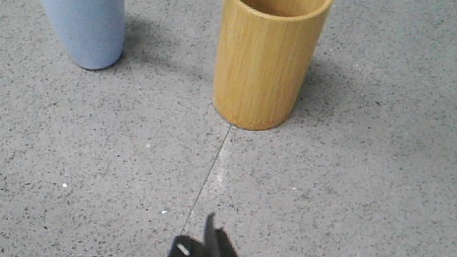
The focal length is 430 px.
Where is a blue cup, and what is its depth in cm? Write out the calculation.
Location: (84, 11)
Edges: (44, 9), (123, 5)
Span in the image = sqrt((123 - 44)^2 + (9 - 5)^2) = 79 px
Physical span: about 6.8 cm
Depth = focal length * physical span / span in the image = 430 * 6.8 / 79 = 37.0 cm
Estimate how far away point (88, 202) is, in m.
0.362
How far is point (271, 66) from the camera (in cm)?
33.6
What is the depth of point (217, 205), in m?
0.363
